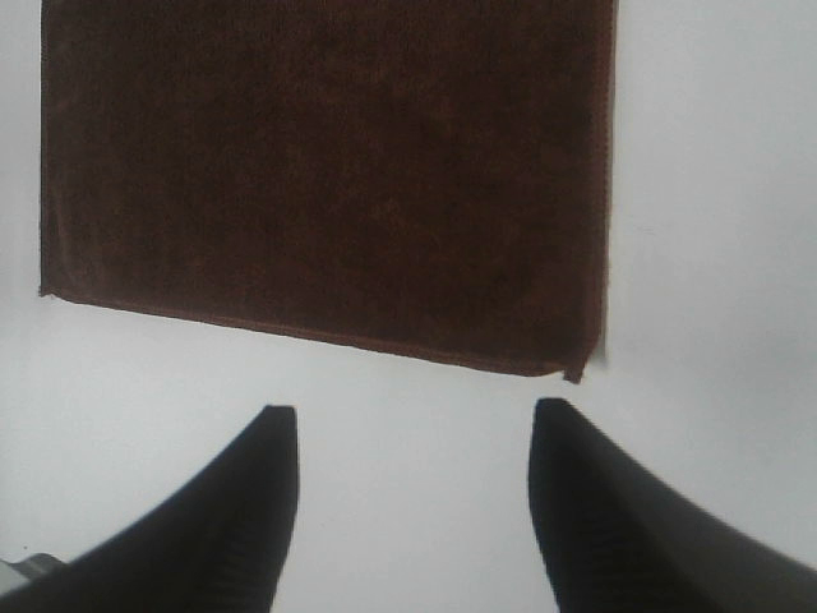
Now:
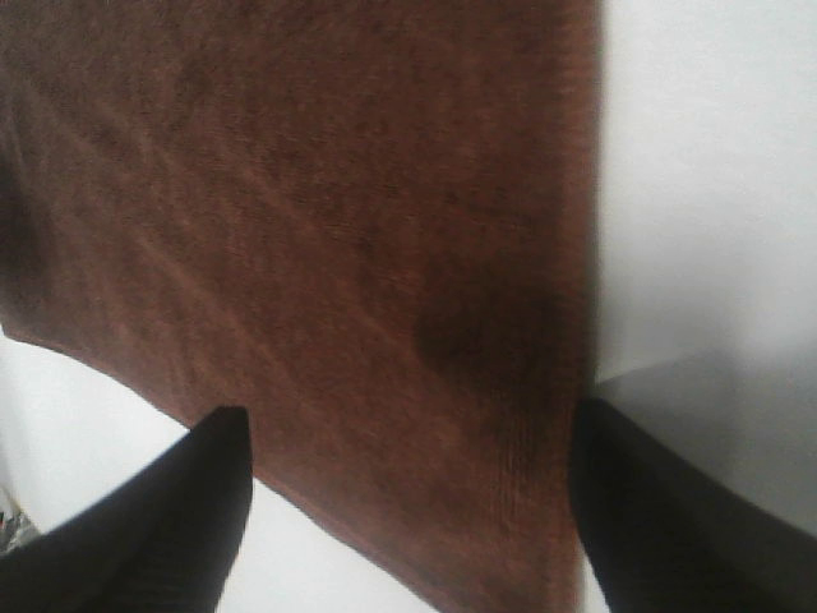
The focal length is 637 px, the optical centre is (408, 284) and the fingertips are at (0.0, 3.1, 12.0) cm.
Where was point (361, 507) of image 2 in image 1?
[433, 324]
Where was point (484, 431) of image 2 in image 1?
[538, 221]
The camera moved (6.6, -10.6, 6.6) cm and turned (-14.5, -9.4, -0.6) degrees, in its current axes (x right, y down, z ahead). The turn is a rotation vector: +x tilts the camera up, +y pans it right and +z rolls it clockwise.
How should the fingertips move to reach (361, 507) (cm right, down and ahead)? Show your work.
Match in image 1: (433, 324)
Lens distortion: small
Without the rotation = (433, 324) rotated by (14.5, 9.4, 0.6) degrees = (542, 161)
Parallax in y = 161 - 507 = -346 px
Pixels from centre = 161 - 284 = -123 px
Depth = (focal length · move down - pixels from centre · move ahead) / parallax = (637 · (-10.6) - (-123) · 6.6) / (-346) = (-6752.2 - (-811.8)) / (-346) = -5940.4 / (-346) = 17.2 cm
Right of the camera = (x - centre x) · depth / focal length = (361 - 408) · 17.2 / 637 = -1.3 cm
Down from the camera = (y - centre y) · depth / focal length = (507 - 284) · 17.2 / 637 = 6.0 cm
From the fingertips = (right, down, depth) - fingertips = (-1.3, 6.0, 17.2) - (0.0, 3.1, 12.0) = (-1.3, 2.9, 5.2) cm
Between the fingers? no
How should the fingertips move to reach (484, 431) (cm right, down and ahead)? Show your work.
Match in image 1: (538, 221)
Lens distortion: small
Without the rotation = (538, 221) rotated by (14.5, 9.4, 0.6) degrees = (666, 44)
Parallax in y = 44 - 431 = -387 px
Pixels from centre = 44 - 284 = -240 px
Depth = (focal length · move down - pixels from centre · move ahead) / parallax = (637 · (-10.6) - (-240) · 6.6) / (-387) = (-6752.2 - (-1584)) / (-387) = -5168.2 / (-387) = 13.4 cm
Right of the camera = (x - centre x) · depth / focal length = (484 - 408) · 13.4 / 637 = 1.6 cm
Down from the camera = (y - centre y) · depth / focal length = (431 - 284) · 13.4 / 637 = 3.1 cm
From the fingertips = (right, down, depth) - fingertips = (1.6, 3.1, 13.4) - (0.0, 3.1, 12.0) = (1.6, 0.0, 1.4) cm
Between the fingers? maybe
